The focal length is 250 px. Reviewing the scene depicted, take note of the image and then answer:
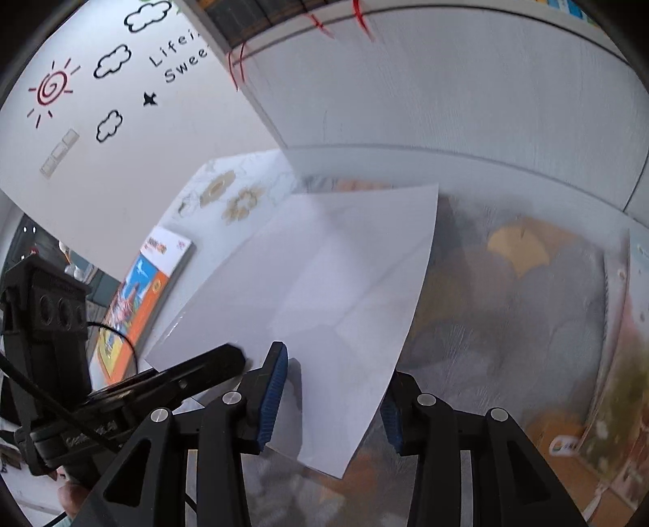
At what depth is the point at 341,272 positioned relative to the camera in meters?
0.148

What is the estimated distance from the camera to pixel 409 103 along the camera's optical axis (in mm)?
183

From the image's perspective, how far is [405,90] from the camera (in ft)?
0.561

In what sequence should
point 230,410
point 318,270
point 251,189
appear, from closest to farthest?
point 230,410 < point 318,270 < point 251,189

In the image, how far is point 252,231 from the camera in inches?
10.64

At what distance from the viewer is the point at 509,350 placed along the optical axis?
12.2 centimetres

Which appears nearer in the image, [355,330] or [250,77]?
[355,330]

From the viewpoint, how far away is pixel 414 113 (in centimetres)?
19.2

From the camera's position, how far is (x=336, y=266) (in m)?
0.153

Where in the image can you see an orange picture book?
[138,300]

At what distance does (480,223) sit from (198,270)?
30.4 centimetres

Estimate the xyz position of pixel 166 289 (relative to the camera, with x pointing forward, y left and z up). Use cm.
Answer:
(28.8, 21.5, -0.4)

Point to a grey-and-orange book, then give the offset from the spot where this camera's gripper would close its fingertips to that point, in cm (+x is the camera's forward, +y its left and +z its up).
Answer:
[507,292], offset (0.9, -12.3, 3.2)

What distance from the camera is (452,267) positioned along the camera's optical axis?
164 mm

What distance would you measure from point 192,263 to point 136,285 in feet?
0.478

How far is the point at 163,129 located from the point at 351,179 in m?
1.291

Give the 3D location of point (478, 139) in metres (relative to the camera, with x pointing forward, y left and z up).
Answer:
(0.178, -0.147, 0.142)

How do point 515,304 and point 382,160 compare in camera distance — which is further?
point 382,160

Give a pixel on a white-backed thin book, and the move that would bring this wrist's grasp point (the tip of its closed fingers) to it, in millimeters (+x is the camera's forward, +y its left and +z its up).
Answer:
(325,284), offset (17, 2, 38)

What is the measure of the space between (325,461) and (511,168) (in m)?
0.285
